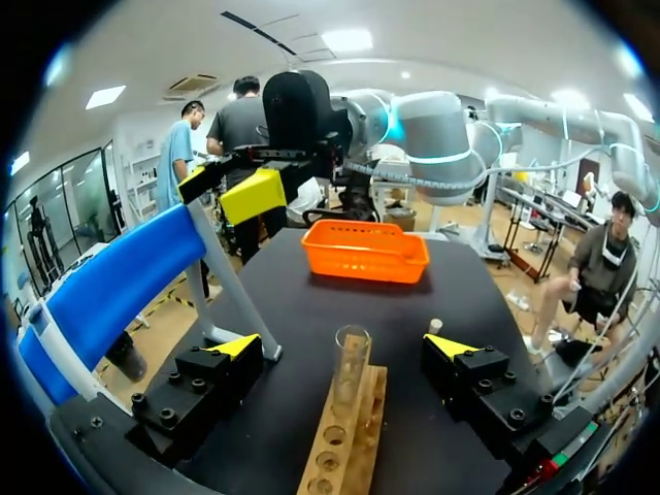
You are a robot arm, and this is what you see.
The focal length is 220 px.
Q1. Which sits further from the lens, the spot at (x=334, y=127) or the orange tray at pixel (x=366, y=251)?
A1. It's the orange tray at pixel (x=366, y=251).

Q2. i need the depth for the small stopper at pixel (x=435, y=326)
Use millimeters. No need to be exact.
A2. It's about 352 millimetres away.

Q3. Say which is nearer to the lens: the spot at (x=310, y=304) or the wooden rack at pixel (x=344, y=443).
A3. The wooden rack at pixel (x=344, y=443) is closer to the camera.

Q4. What's the distance to the spot at (x=269, y=288) from the camera position? Use millimeters. No need to be exact.
A4. Close to 494 millimetres.

Q5. i need the depth for the spot at (x=323, y=213)
Use millimeters. No need to be exact.
A5. Roughly 1356 millimetres from the viewpoint.

Q6. At what distance from the camera does the spot at (x=381, y=282) appear? Use millimeters. No need to be exact.
A6. The camera is 508 millimetres from the spot at (x=381, y=282).

Q7. The spot at (x=439, y=317) vs the spot at (x=483, y=222): is the first one farther from the camera? True or false?
A7. false

